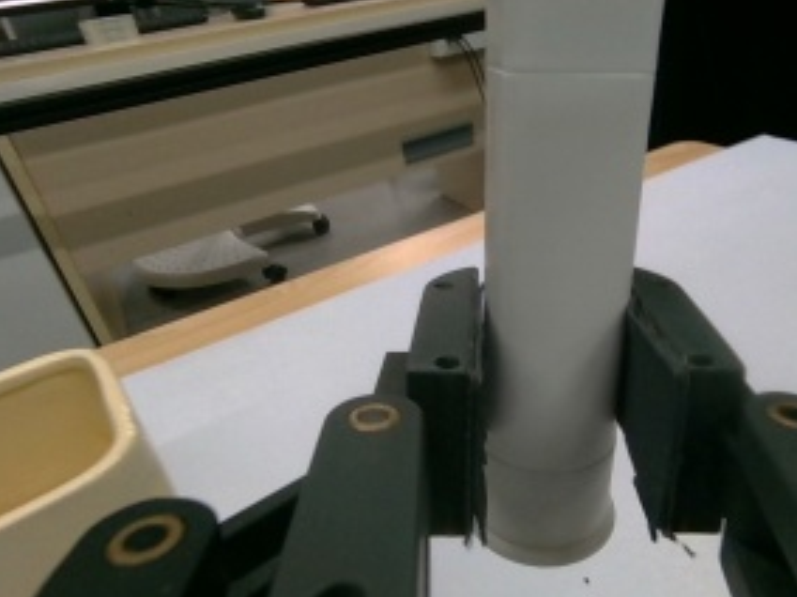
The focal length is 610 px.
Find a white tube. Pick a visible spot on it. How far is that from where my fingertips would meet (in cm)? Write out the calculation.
Where the fingertips would meet: at (534, 325), depth ≈ 11.4 cm
White tube: at (570, 18), depth ≈ 7.6 cm
Forward = object depth − fingertip depth = 7.6 − 11.4 = -3.8 cm
Right of the fingertips ≈ 0.1 cm
Down from the fingertips ≈ -4.1 cm
Straight-line distance = √(forward² + right² + down²) = √((-3.8)² + 0.1² + (-4.1)²) = 5.6 cm
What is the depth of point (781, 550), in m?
0.064
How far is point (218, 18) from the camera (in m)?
1.430
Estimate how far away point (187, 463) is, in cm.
31.3
